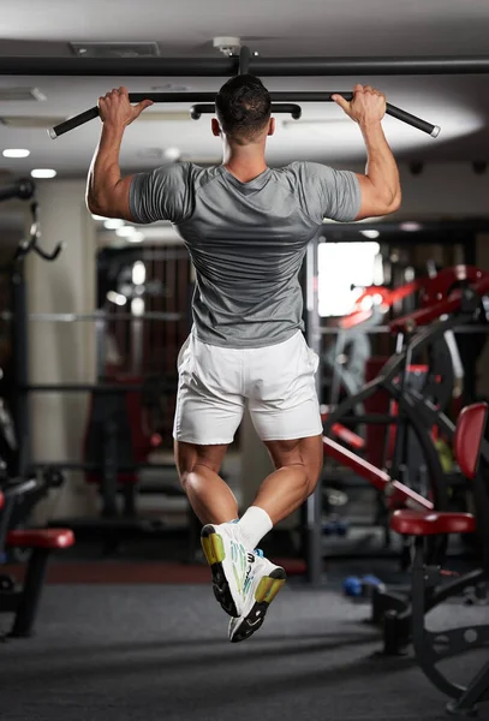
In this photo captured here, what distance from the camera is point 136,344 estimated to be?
11172 mm

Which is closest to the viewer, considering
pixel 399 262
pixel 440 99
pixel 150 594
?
pixel 440 99

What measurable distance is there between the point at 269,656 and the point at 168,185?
109 inches

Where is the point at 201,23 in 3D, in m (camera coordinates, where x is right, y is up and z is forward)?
(-0.14, 1.13, 3.78)

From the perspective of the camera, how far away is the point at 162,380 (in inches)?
265

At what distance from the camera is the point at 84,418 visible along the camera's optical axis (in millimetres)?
7531

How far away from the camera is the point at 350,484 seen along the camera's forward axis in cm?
665

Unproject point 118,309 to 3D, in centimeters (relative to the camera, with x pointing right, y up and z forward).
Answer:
(-124, 50, 1106)

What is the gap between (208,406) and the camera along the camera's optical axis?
271cm

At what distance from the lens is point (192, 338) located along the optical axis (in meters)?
2.73

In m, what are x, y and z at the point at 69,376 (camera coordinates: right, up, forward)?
(-1.17, -0.11, 7.50)

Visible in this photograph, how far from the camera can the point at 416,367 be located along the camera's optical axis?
6.04 meters

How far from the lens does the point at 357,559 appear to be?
6.62 metres

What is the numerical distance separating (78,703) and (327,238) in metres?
3.02

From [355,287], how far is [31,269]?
2442 mm

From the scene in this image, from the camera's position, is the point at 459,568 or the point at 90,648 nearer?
the point at 90,648

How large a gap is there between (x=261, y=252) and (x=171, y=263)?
29.9 feet

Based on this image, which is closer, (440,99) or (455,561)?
(440,99)

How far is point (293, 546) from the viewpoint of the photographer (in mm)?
7059

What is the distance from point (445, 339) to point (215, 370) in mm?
3075

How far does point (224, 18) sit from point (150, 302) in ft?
27.7

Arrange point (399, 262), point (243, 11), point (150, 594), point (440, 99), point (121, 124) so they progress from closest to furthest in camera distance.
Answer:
1. point (121, 124)
2. point (243, 11)
3. point (440, 99)
4. point (150, 594)
5. point (399, 262)

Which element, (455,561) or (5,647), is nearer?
(5,647)
